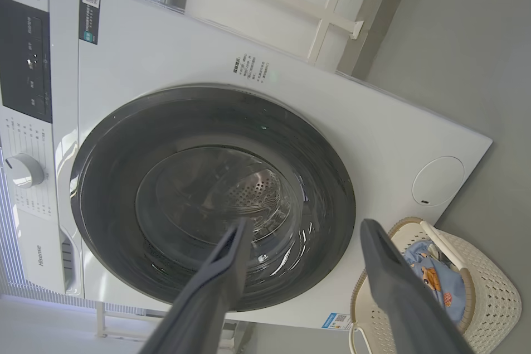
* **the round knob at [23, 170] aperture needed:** 5.8 centimetres
